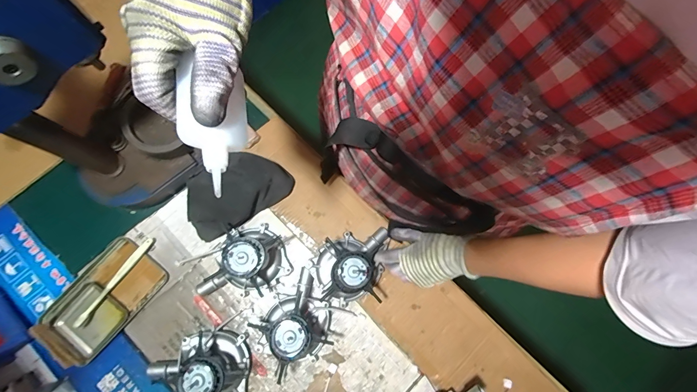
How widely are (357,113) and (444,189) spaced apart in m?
0.125

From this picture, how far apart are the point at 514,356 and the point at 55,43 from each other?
0.795m

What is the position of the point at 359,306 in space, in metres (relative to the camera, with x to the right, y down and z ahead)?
(0.021, 0.204, 0.605)

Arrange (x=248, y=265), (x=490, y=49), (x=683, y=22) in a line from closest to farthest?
(x=683, y=22) → (x=490, y=49) → (x=248, y=265)

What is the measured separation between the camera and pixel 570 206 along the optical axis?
182 mm

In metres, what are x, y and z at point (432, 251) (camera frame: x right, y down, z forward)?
(0.131, 0.086, 0.512)

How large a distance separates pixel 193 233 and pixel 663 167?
2.085ft

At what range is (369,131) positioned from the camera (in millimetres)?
348

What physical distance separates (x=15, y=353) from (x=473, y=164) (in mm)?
779

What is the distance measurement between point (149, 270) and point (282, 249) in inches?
9.38

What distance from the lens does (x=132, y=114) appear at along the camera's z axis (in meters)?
0.578

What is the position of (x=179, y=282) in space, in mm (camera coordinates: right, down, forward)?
(-305, 156, 592)

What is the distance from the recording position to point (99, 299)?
0.559 meters

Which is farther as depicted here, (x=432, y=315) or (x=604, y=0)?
(x=432, y=315)

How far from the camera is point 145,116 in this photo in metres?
0.580

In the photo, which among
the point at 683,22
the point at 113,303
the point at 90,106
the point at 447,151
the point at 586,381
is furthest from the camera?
the point at 586,381

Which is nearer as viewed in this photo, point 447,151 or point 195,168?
point 447,151

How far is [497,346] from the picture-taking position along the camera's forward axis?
60.2cm

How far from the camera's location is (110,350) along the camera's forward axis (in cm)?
56.0

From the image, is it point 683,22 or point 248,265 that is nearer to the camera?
point 683,22

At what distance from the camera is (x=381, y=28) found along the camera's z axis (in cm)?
20.5

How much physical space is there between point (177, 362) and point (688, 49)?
66.8 centimetres

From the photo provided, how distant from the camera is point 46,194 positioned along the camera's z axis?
62.1 centimetres
